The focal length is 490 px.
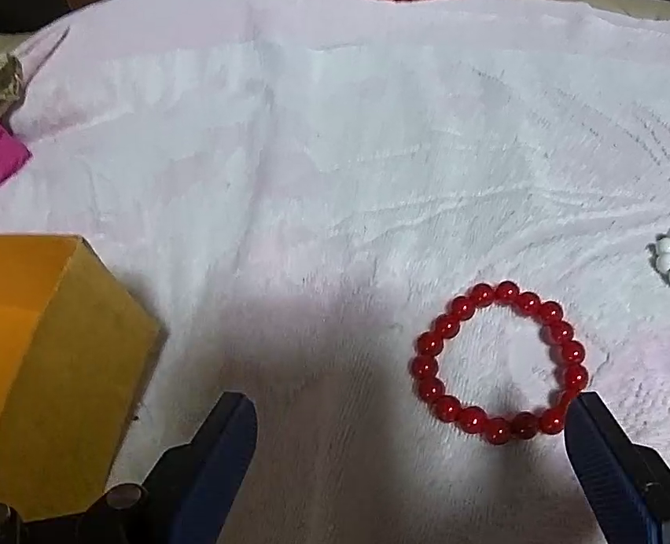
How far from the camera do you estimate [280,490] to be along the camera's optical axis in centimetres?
15.0

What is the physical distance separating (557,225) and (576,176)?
4.1 centimetres

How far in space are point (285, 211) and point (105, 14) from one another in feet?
1.713

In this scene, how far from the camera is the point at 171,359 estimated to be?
0.200m

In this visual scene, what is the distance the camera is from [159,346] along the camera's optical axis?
0.208 metres

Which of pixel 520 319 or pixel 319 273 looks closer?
pixel 520 319

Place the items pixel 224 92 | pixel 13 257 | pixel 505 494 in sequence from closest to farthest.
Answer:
pixel 505 494, pixel 13 257, pixel 224 92

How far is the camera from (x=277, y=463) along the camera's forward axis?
0.513 feet

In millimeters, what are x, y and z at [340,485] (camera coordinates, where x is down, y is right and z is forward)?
(69, 0, 146)

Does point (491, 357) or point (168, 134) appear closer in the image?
point (491, 357)

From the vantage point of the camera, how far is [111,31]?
0.509 meters

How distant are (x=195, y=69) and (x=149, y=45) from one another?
0.096 meters

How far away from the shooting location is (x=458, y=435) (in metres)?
0.148

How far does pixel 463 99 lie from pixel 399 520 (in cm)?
25.4

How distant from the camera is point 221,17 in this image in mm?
472

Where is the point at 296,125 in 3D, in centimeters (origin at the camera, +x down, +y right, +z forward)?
(-9.7, -2.8, 31.1)

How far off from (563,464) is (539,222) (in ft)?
0.363

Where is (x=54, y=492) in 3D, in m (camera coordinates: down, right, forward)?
(0.077, -0.103, 0.138)

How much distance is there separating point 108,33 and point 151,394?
20.44 inches

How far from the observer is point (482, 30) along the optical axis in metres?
0.377

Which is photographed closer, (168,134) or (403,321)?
(403,321)

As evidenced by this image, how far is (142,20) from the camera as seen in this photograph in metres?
0.508

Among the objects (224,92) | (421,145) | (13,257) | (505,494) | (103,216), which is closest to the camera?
(505,494)
